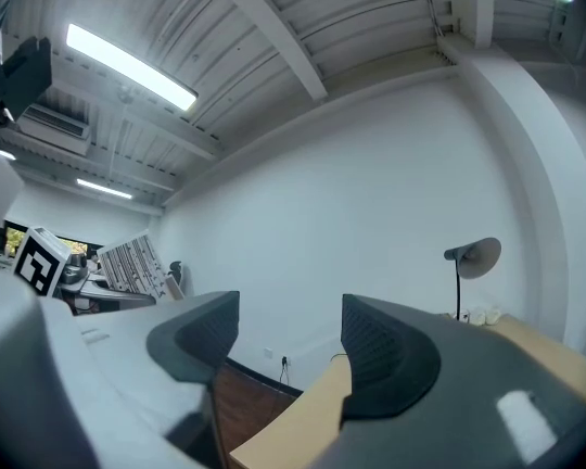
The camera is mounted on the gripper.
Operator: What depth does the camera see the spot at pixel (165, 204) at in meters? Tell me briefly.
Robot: I'd estimate 3.7 metres.
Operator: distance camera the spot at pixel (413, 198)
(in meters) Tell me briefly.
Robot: The camera is 0.9 metres from the spot at pixel (413, 198).
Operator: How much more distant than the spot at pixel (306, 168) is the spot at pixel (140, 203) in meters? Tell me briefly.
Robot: The spot at pixel (140, 203) is 2.2 metres farther back.
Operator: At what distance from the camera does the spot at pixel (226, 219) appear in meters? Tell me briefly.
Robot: I'd estimate 1.9 metres.
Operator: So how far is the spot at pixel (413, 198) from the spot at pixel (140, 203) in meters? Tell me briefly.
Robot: It's about 5.8 metres.
